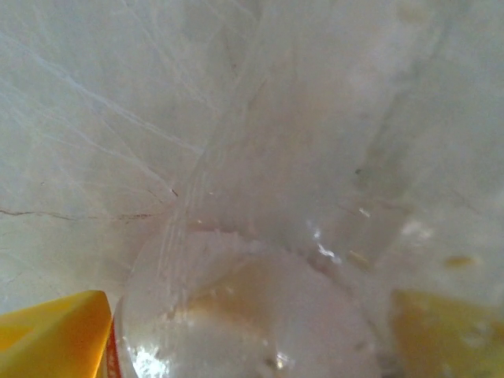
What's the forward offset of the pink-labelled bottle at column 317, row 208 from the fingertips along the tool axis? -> Around 1.1 cm to go.
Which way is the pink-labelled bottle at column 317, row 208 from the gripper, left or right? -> Easy: right.
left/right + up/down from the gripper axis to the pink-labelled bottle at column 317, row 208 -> Shift 2.0 cm to the right and 2.8 cm up.
